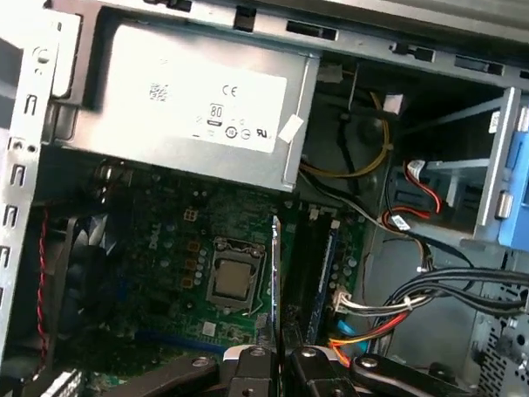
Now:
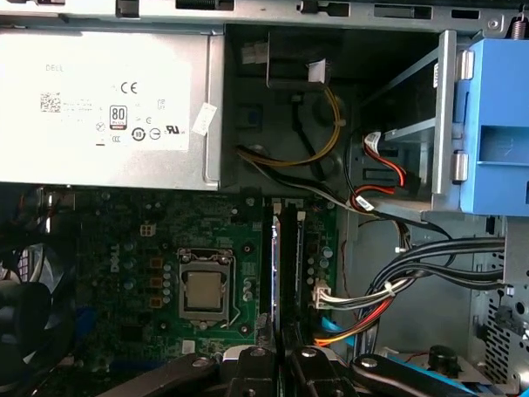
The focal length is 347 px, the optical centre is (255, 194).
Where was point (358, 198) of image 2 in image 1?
[396, 217]
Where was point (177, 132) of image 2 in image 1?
[265, 136]
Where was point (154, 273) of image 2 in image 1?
[189, 255]
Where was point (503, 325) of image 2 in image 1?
[502, 352]
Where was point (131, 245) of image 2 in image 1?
[172, 226]
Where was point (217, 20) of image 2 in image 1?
[317, 46]
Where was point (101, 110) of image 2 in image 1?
[202, 106]
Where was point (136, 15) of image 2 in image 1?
[250, 30]
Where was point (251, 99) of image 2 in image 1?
hidden
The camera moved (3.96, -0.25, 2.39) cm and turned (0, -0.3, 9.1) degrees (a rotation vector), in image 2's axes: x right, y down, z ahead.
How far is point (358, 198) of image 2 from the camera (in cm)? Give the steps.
Same point in image 1: (396, 217)
Lens distortion: small
With the camera's turn undone = (396, 217) rotated by (0, 0.3, -9.1) degrees = (400, 194)
Parallax in x = 400 - 358 = 42 px
Pixels from centre = 400 - 255 = 145 px
Depth = (focal length · move right - pixels from centre · move ahead) / parallax = (347 · 3.96 - 145 · 2.39) / 42 = (1374.12 - 346.55) / 42 = 1027.57 / 42 = 24.5 cm
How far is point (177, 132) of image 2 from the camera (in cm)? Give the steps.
Same point in image 1: (265, 136)
Lens distortion: small
With the camera's turn undone = (265, 136) rotated by (0, 0.3, -9.1) degrees = (258, 135)
Parallax in x = 258 - 177 = 81 px
Pixels from centre = 258 - 255 = 3 px
Depth = (focal length · move right - pixels from centre · move ahead) / parallax = (347 · 3.96 - 3 · 2.39) / 81 = (1374.12 - 7.17) / 81 = 1366.95 / 81 = 16.9 cm
